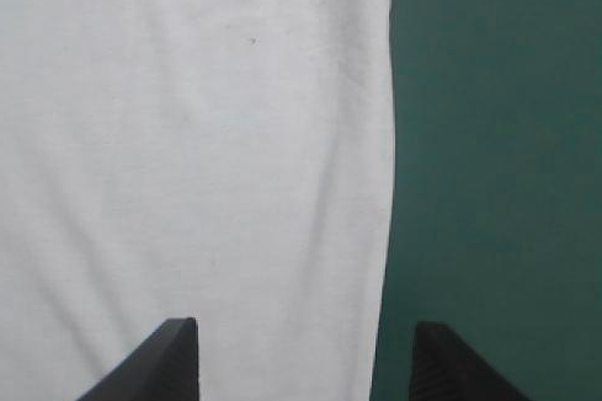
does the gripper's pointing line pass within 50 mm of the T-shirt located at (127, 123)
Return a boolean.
False
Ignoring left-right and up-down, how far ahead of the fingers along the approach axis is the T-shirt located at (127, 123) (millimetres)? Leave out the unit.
224
